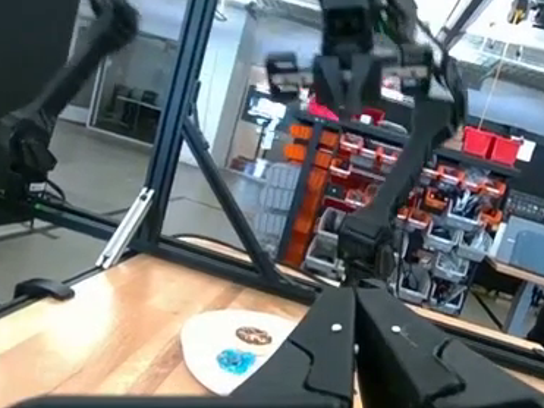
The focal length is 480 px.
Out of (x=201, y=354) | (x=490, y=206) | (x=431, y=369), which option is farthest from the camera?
(x=490, y=206)

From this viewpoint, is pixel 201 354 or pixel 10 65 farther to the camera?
pixel 10 65

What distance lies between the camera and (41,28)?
2.633 m

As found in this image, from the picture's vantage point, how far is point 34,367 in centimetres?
43.1

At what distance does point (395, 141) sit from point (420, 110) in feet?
5.294

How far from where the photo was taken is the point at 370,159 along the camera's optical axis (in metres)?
2.417

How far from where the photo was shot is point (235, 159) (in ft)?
16.044

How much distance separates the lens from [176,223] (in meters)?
3.531

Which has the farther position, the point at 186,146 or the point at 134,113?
the point at 134,113

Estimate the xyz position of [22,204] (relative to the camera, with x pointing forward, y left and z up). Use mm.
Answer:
(848, 430, -2)

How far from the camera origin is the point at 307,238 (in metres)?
2.606

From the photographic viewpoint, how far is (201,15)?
2.410 feet

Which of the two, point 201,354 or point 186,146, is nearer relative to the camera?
point 201,354

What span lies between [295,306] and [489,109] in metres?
4.181

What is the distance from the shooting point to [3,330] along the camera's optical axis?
476 millimetres

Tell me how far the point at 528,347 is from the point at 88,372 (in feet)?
2.278

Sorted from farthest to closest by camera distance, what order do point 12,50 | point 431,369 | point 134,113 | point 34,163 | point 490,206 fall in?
point 134,113 > point 12,50 > point 490,206 > point 34,163 > point 431,369

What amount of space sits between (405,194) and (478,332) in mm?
272

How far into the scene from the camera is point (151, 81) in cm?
470.7

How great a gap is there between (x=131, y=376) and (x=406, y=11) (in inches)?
21.51

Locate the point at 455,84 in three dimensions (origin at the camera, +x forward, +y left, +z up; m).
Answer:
(0.762, -0.303, 0.197)

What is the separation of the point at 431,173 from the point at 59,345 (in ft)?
6.312

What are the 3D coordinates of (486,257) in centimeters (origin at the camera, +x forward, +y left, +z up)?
(203.1, -95.4, -23.8)
